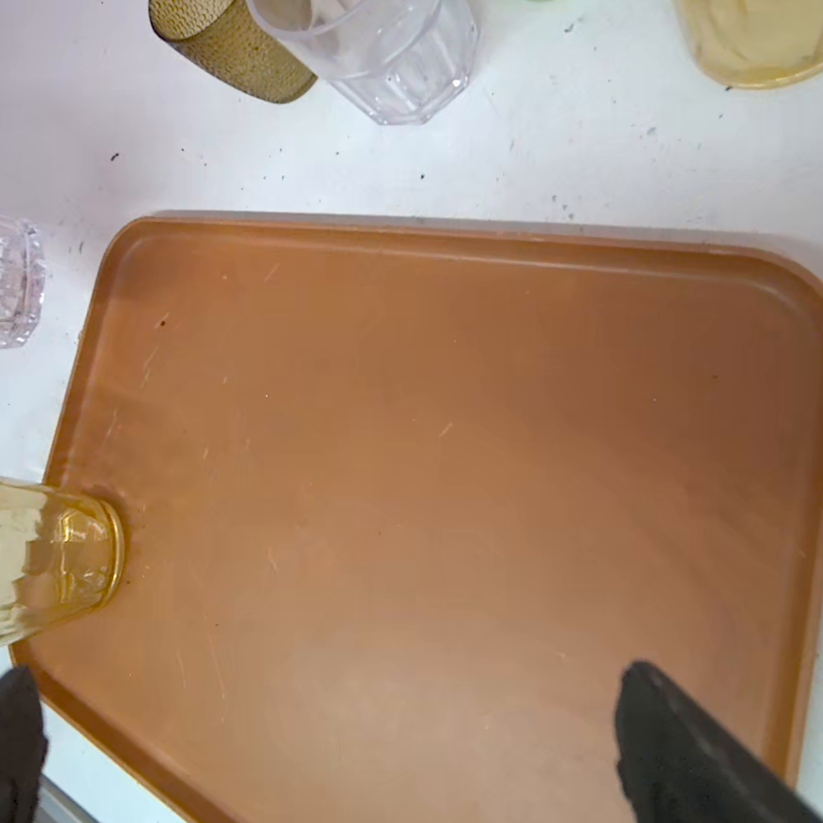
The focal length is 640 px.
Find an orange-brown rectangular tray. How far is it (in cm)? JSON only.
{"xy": [465, 467], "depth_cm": 26.6}
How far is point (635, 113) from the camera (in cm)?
26.3
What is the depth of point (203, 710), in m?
0.31
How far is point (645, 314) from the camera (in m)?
0.24
